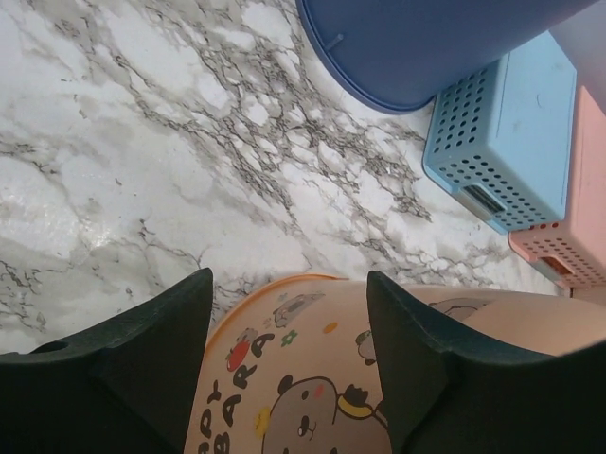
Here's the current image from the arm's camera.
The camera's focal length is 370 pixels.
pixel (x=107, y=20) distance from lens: 28.5 centimetres
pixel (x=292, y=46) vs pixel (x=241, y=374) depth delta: 13.7 centimetres
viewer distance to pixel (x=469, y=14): 30.9 centimetres
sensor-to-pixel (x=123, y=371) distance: 7.6 centimetres
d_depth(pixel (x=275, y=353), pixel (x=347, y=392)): 6.2 centimetres
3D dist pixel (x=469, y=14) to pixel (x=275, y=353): 31.2 centimetres
